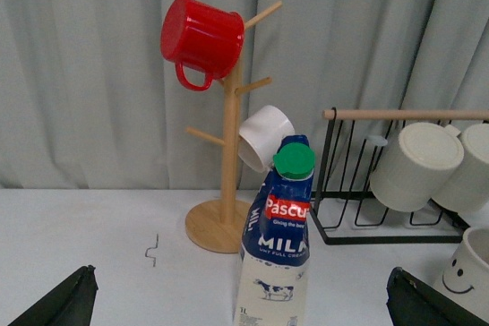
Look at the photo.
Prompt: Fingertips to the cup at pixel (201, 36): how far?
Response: Measured from the fingertips, the cup at pixel (201, 36) is 316 mm away.

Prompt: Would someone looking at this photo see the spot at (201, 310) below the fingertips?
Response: Yes.

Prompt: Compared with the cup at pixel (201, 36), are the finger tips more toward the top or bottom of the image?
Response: The finger tips are closer to the bottom edge than the cup at pixel (201, 36).

